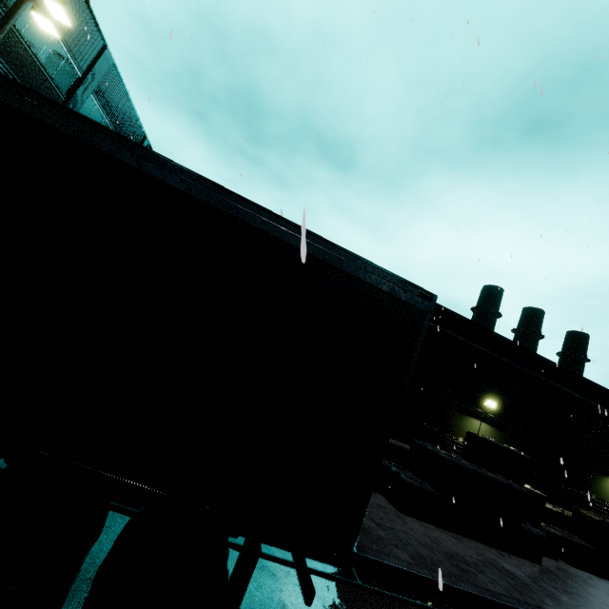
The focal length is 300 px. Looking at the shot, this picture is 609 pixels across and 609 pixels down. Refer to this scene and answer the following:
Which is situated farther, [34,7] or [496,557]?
[34,7]

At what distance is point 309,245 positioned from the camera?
3150 mm

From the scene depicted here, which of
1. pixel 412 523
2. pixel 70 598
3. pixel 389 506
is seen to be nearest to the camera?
pixel 70 598

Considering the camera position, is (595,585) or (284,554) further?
(595,585)

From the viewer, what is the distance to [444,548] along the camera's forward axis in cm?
713

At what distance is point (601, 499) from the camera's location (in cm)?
1443

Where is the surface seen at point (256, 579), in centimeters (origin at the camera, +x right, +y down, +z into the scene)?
(-64, 364, 404)

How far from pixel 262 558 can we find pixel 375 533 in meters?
2.98

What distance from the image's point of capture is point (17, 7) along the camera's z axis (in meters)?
9.31

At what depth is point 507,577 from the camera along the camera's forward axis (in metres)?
7.04

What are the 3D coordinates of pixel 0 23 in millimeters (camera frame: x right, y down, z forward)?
(-9134, -8448, 9148)

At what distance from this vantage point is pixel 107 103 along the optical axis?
774 inches

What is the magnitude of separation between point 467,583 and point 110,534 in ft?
20.9

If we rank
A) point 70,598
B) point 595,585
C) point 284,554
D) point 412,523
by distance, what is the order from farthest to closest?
point 595,585, point 412,523, point 284,554, point 70,598

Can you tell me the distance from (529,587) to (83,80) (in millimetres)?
27663

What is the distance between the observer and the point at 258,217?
121 inches

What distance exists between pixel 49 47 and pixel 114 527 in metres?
21.2

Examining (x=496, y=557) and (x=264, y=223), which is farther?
(x=496, y=557)

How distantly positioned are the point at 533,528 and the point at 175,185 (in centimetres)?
1323

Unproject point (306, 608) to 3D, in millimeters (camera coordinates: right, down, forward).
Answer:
(30, 3896, 3902)

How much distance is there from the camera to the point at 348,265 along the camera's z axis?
3221 mm

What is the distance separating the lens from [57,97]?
53.0 feet

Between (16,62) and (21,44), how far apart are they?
2.54 ft
